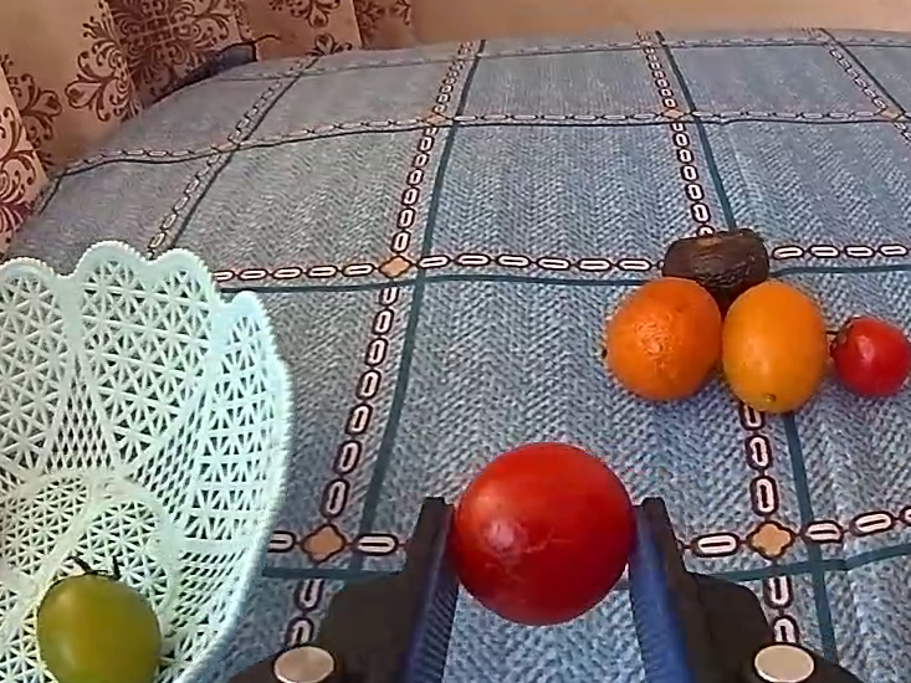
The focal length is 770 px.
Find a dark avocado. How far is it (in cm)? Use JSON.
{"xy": [717, 260], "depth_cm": 25.7}
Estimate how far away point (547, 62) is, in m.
0.462
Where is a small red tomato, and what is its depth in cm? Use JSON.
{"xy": [871, 357], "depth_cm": 22.5}
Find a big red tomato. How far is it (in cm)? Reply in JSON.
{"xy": [542, 549], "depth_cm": 10.7}
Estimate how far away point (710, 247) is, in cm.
26.2
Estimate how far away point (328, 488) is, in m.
0.221
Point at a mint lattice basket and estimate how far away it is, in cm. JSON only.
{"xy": [134, 289], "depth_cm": 23.3}
